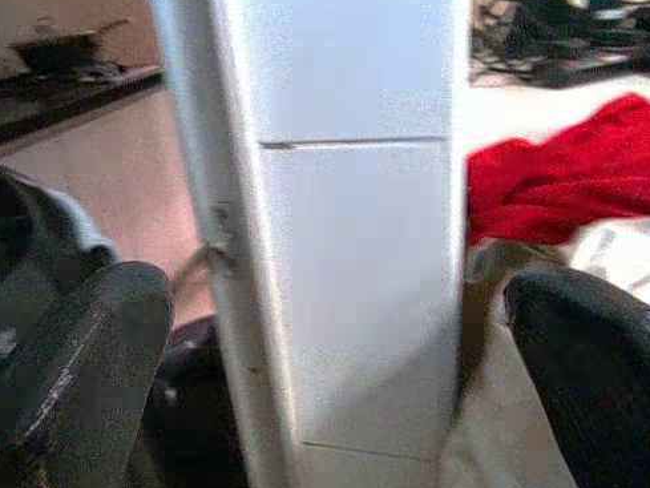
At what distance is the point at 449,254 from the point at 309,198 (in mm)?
100

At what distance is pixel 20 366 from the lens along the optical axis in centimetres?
6.4

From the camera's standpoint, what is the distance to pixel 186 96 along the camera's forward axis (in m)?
0.323

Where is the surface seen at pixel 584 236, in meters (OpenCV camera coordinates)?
(0.139, -0.004, 0.295)

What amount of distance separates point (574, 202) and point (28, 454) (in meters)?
0.365

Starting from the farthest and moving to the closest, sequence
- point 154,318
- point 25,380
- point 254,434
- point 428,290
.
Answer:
point 254,434 → point 428,290 → point 154,318 → point 25,380

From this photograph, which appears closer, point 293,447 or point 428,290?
point 428,290

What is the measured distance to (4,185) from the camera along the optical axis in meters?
0.293

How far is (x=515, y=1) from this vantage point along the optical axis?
76.4cm

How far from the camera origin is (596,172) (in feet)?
1.213

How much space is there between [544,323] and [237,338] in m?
0.339

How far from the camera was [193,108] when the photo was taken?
0.326 meters

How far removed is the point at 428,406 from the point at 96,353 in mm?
373

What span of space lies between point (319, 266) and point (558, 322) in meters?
0.294

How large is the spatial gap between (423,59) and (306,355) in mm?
231

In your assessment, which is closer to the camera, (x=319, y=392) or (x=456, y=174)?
(x=456, y=174)

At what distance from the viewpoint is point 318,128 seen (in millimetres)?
330

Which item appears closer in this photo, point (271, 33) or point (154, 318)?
point (154, 318)

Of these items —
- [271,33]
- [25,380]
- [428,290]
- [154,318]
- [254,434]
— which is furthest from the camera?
[254,434]

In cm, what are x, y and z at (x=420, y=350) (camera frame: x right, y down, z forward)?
(6.8, 7.7, 39.2)

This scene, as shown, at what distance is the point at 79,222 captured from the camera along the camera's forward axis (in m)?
0.305

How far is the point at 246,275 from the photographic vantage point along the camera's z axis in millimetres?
383

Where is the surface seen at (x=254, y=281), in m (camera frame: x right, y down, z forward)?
(-0.051, 0.027, 0.384)
